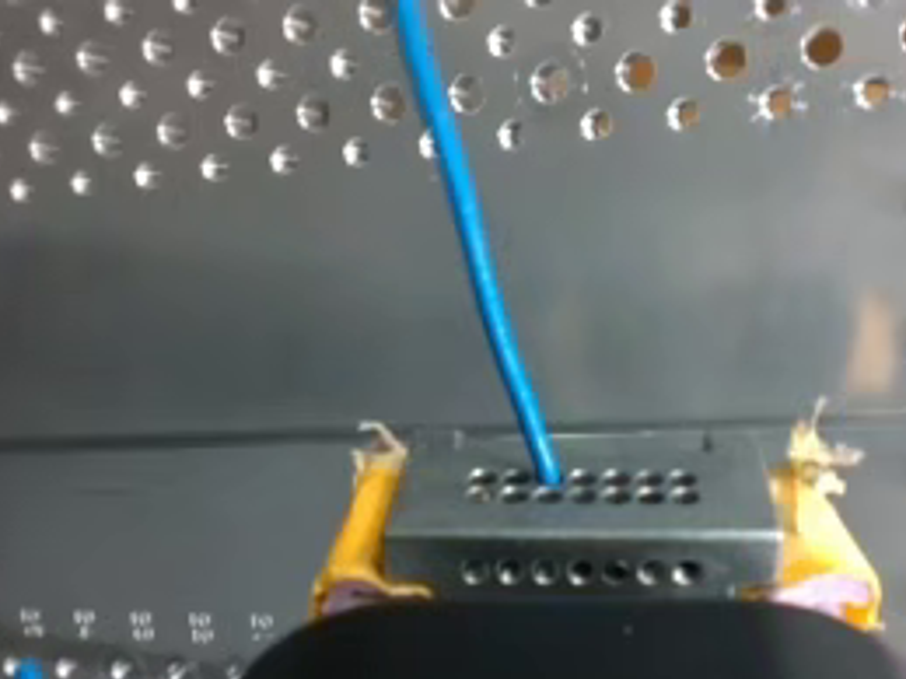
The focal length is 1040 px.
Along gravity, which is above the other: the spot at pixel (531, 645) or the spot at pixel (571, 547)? The spot at pixel (531, 645).
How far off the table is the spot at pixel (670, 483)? Roughly 12.3 centimetres.
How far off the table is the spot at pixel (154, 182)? Roughly 0.0 centimetres.
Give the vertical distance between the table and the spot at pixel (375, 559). Roughly 13.7 centimetres.
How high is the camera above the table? Roughly 23.6 centimetres.
